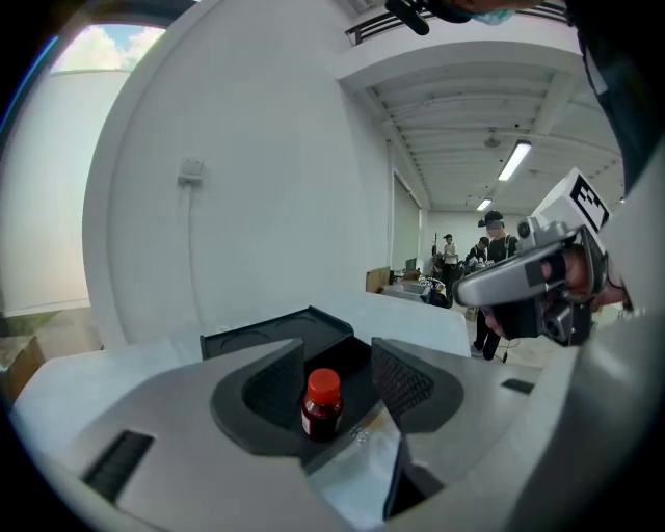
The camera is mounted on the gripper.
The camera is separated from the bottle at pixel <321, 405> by 12.1 cm.
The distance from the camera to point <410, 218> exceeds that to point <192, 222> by 317.8 cm.
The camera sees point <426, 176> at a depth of 303.2 cm.
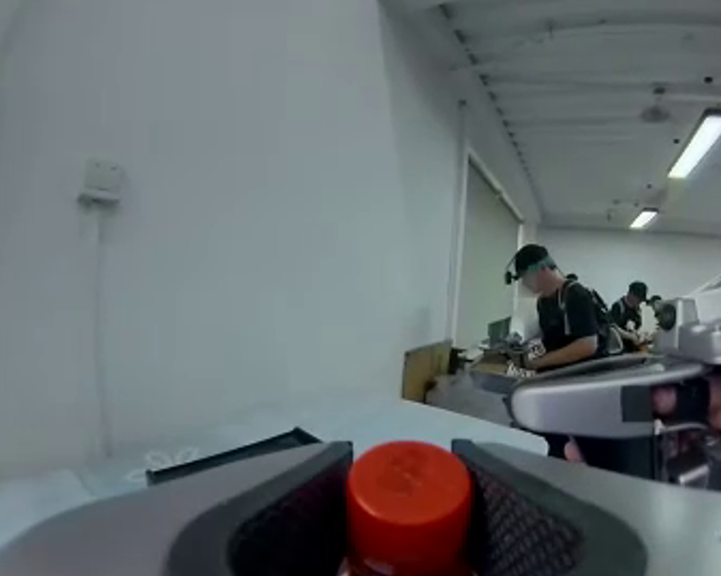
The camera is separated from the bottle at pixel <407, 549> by 6.8 cm.
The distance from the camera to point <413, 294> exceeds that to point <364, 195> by 42.8 cm.
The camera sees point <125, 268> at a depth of 62.5 cm.
